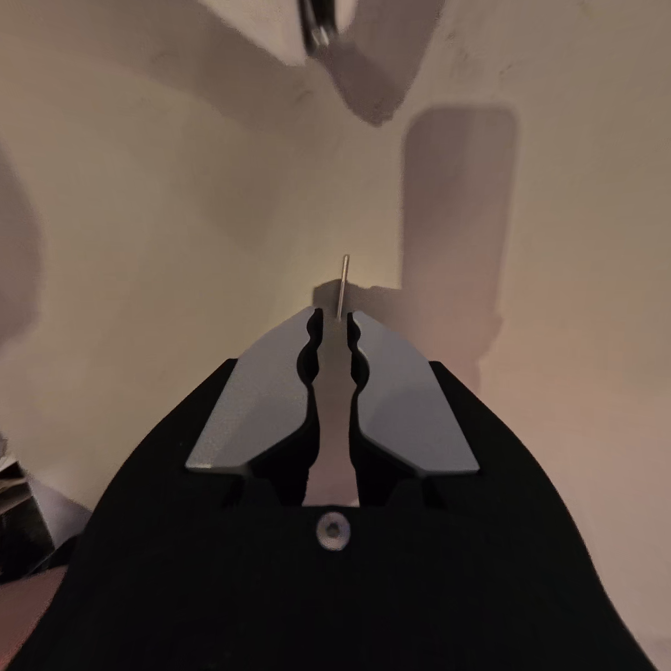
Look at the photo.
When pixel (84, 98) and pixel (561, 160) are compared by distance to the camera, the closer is pixel (561, 160).
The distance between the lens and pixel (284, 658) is 36 mm.
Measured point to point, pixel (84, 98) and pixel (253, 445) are 214 mm apart.
